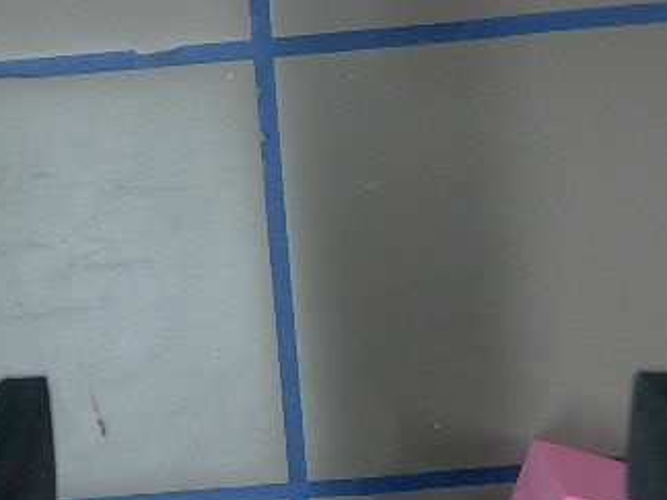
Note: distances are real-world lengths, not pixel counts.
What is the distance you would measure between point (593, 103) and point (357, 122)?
4.68 inches

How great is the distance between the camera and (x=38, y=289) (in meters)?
0.496

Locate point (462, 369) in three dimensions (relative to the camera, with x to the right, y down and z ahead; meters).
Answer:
(0.067, 0.062, 0.519)

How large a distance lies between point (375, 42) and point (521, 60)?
7.3cm

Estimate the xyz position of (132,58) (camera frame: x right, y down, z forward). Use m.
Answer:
(-0.100, -0.095, 0.470)

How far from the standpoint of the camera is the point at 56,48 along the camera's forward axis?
1.530 feet

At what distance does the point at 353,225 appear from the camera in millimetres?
497

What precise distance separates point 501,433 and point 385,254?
0.116m

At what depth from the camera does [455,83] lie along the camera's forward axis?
48.2cm

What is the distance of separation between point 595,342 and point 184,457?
22.5 cm

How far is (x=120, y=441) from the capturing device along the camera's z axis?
0.519 metres

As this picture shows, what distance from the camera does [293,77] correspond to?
477 millimetres

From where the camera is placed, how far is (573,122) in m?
0.490

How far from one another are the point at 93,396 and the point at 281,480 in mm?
110

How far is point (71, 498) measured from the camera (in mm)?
526

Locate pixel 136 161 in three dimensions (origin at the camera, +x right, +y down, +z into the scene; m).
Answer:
(-0.100, -0.045, 0.483)

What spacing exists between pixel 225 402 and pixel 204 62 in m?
0.179

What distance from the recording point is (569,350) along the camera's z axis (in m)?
0.519

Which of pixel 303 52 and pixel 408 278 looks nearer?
pixel 303 52
